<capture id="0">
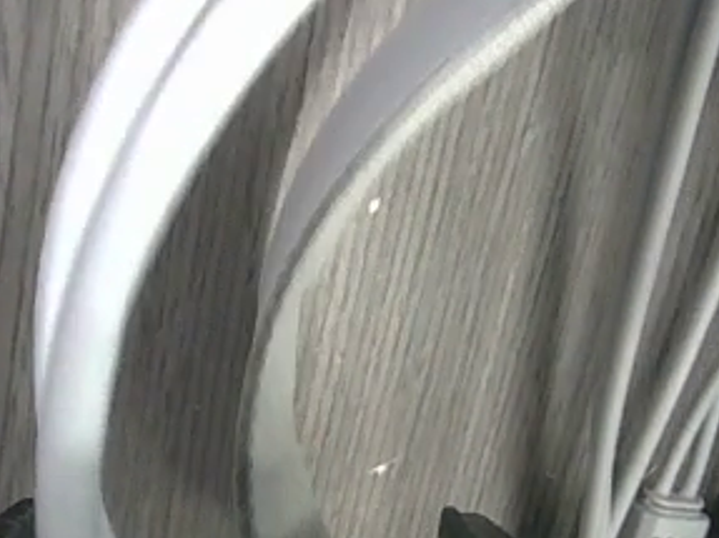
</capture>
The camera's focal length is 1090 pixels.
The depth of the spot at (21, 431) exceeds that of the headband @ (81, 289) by 5.3cm.
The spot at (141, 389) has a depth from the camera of 16.0cm.
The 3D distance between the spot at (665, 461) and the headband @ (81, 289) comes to 13.8cm.
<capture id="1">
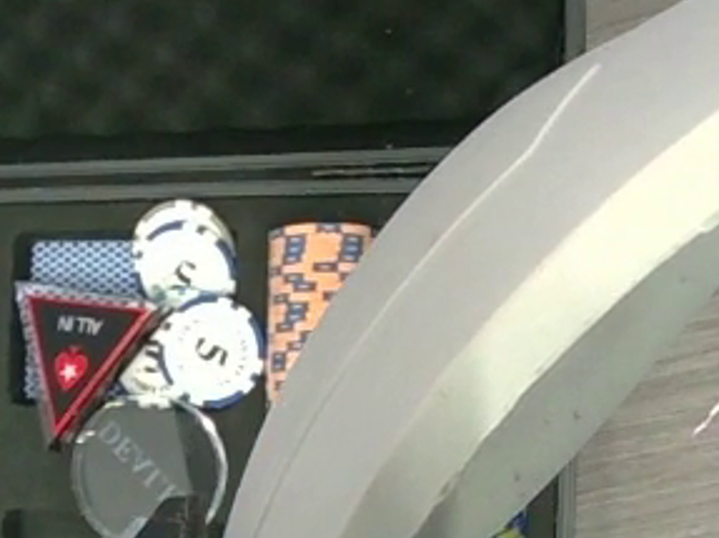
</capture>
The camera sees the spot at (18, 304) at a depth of 41.2cm.
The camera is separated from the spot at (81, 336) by 39.5cm.
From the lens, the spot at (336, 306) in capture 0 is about 17.0cm away.
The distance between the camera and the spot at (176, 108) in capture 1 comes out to 40.3cm.
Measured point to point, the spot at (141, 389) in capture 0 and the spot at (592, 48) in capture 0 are 8.7cm apart.
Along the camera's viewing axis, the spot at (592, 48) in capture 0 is 17.7cm out.
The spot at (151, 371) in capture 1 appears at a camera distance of 39.7cm.
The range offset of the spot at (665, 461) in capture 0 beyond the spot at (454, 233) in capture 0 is 3.1cm.
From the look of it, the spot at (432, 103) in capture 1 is 38.6cm from the camera.
